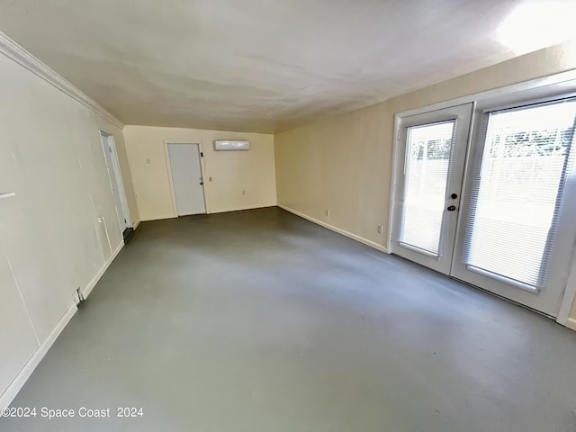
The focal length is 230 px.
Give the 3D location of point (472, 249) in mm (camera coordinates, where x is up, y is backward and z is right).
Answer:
(-347, -2367, 1892)

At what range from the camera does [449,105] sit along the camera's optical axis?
7.79 ft

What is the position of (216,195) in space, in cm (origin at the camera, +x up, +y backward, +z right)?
(56, -632, -196)

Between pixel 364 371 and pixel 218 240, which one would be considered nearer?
pixel 364 371

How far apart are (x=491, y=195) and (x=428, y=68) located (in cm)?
132

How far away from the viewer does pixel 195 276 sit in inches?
108

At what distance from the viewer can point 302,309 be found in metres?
2.09

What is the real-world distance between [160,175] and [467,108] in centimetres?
588

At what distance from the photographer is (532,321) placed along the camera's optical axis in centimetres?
188

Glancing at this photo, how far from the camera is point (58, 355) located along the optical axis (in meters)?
1.64

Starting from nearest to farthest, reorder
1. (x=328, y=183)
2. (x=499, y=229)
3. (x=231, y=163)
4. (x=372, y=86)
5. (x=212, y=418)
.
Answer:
(x=212, y=418)
(x=499, y=229)
(x=372, y=86)
(x=328, y=183)
(x=231, y=163)

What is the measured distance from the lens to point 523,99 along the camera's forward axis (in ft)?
6.13

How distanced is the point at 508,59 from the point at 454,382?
8.19 feet

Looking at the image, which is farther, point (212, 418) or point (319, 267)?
point (319, 267)

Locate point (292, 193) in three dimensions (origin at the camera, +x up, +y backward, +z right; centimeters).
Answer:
(60, -602, 13)

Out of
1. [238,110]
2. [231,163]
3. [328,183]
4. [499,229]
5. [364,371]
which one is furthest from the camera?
[231,163]

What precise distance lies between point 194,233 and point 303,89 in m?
3.24

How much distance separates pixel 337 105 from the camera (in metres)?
3.41

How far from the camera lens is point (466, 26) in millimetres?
1465

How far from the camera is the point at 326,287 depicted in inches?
96.7

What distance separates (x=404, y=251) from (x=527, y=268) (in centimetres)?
123

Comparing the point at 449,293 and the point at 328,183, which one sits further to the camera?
the point at 328,183

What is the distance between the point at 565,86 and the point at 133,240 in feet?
18.1
